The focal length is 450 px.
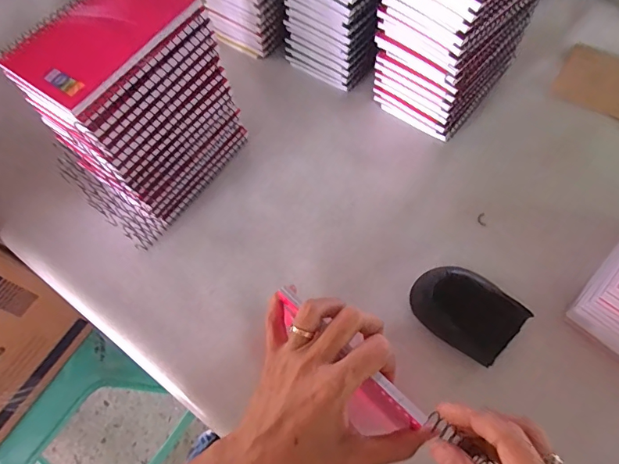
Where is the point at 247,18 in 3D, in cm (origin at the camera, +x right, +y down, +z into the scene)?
(-6.8, -23.3, 48.8)

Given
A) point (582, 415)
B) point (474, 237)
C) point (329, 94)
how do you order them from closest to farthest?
1. point (582, 415)
2. point (474, 237)
3. point (329, 94)

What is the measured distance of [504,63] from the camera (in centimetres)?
47.4

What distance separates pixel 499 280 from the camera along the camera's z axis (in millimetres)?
408

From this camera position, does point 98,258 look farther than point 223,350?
Yes

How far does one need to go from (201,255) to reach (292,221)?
0.093 meters

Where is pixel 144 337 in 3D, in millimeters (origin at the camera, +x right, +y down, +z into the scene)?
(-145, 93, 394)

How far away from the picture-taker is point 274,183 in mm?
458

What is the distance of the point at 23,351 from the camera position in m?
0.535

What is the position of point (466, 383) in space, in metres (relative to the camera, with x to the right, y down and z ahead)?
(0.130, 0.126, 0.372)

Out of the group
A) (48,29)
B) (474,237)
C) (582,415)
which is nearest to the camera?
(48,29)

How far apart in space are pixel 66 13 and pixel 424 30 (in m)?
0.285

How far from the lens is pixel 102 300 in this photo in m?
0.413

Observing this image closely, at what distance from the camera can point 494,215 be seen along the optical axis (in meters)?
0.432

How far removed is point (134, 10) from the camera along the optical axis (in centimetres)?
34.2

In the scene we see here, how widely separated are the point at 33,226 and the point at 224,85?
0.813ft

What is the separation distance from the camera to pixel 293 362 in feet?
0.998

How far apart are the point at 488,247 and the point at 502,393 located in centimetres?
13.0

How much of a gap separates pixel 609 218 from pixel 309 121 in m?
0.312

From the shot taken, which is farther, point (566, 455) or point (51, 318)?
point (51, 318)

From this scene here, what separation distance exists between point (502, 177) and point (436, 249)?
0.107 meters

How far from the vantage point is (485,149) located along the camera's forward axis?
18.23 inches

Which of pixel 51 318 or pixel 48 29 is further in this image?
pixel 51 318
